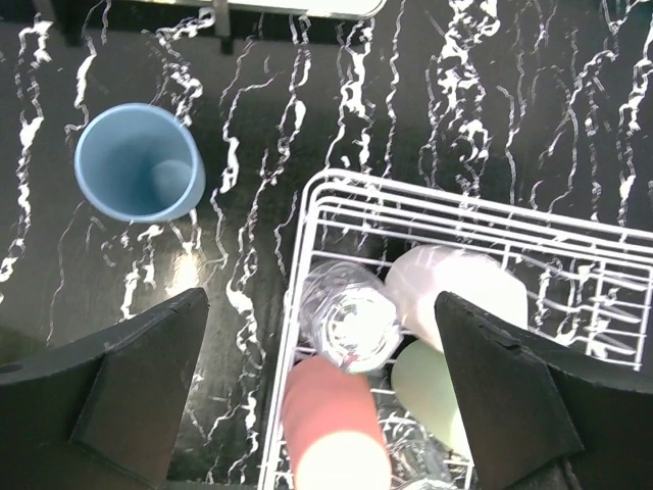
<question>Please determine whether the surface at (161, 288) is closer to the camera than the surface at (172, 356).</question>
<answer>no</answer>
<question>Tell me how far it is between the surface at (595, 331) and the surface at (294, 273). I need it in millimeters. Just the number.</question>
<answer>335</answer>
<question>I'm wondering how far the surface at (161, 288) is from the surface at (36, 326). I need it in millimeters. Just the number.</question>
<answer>112</answer>
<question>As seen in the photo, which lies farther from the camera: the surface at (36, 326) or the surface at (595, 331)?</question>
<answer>surface at (595, 331)</answer>
